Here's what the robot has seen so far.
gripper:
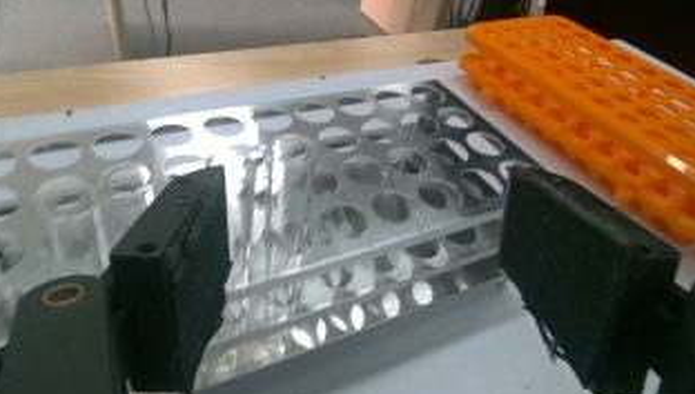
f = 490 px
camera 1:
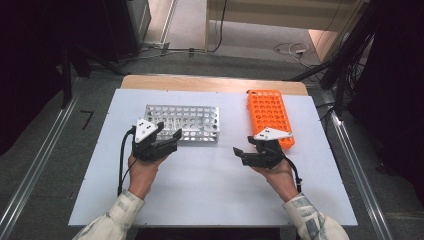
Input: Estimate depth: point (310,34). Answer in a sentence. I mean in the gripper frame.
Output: Point (310,34) is at a depth of 206.7 centimetres.
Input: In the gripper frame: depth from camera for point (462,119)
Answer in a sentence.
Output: Along the camera's viewing axis, point (462,119) is 26.0 centimetres out.
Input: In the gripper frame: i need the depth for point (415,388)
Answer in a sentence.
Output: The distance from the camera to point (415,388) comes out to 22.0 centimetres.
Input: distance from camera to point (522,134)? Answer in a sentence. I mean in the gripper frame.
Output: Along the camera's viewing axis, point (522,134) is 39.7 centimetres out.
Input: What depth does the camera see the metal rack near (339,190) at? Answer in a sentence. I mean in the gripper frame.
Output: The estimated depth of the metal rack near (339,190) from the camera is 19.8 centimetres.
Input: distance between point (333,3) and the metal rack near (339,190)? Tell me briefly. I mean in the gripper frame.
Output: Straight-line distance, point (333,3) to the metal rack near (339,190): 236.4 centimetres.
